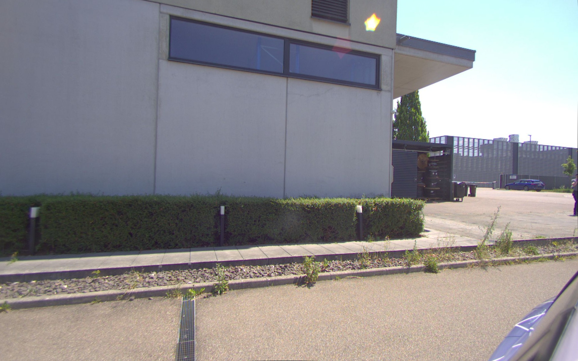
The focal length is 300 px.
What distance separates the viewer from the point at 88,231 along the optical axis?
16.2ft

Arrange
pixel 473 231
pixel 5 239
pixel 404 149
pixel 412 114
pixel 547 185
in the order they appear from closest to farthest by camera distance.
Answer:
pixel 5 239 → pixel 473 231 → pixel 404 149 → pixel 412 114 → pixel 547 185

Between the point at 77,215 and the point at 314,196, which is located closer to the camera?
the point at 77,215

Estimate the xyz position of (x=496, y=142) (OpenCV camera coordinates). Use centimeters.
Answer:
(4061, -634, 5746)

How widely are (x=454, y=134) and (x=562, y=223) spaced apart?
50.6 metres

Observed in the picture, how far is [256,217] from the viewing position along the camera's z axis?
5.77 meters

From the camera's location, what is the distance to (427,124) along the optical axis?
24.0 m

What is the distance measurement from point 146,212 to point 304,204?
116 inches

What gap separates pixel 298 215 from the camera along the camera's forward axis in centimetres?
600

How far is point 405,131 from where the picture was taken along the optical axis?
23636mm

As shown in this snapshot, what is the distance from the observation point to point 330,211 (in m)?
6.25

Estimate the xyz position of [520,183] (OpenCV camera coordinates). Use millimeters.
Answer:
(30388, 868, 38629)

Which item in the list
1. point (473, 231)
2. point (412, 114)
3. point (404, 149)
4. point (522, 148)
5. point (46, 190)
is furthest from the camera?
point (522, 148)

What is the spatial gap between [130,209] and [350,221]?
167 inches

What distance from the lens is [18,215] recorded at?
4.64 m

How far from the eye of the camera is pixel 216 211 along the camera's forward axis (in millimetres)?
6191

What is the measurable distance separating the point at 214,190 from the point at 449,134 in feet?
187

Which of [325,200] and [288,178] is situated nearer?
[325,200]

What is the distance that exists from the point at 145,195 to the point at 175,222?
28.4 inches

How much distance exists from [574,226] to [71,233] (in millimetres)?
12719

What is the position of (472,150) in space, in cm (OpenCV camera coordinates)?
(3489, -471, 5553)

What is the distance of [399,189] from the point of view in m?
17.8
